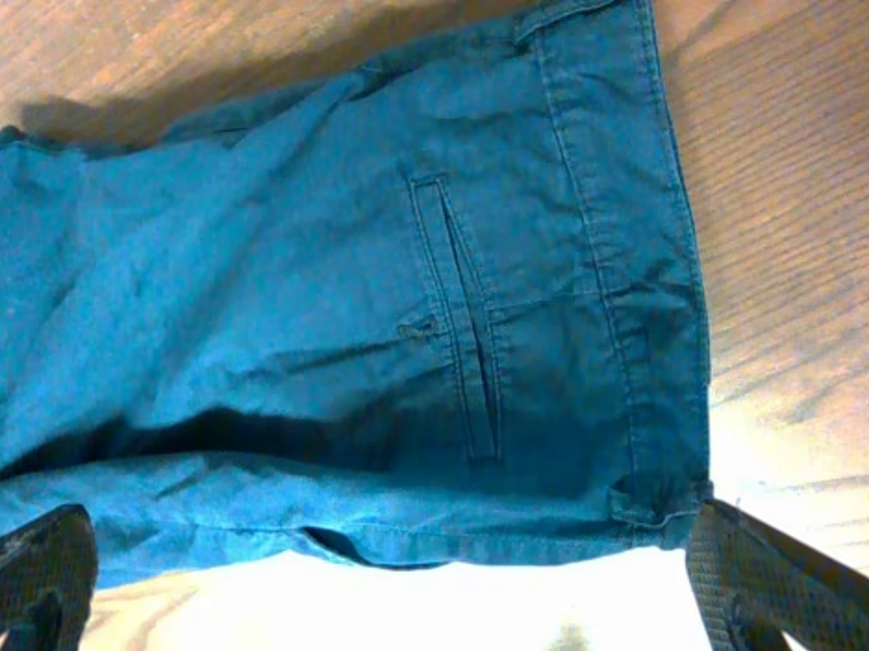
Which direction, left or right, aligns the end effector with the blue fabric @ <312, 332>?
Looks like left.
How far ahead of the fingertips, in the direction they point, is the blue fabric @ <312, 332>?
About 220 mm, forward only.
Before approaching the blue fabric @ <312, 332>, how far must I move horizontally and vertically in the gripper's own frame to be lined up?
Move 41 mm left and 63 mm down.
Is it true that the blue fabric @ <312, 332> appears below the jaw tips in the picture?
No.
